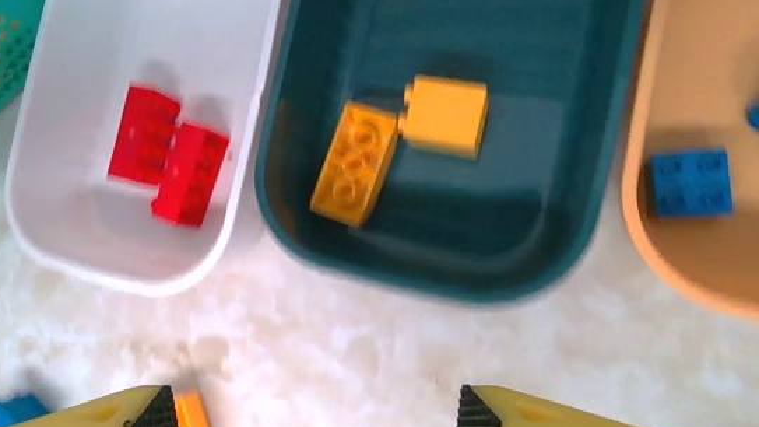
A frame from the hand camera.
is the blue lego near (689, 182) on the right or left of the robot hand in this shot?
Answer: right
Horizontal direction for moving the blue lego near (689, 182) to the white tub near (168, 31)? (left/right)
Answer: left
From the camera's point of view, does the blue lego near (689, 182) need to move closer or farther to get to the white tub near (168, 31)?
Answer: farther
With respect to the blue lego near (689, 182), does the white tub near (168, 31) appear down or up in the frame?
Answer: up
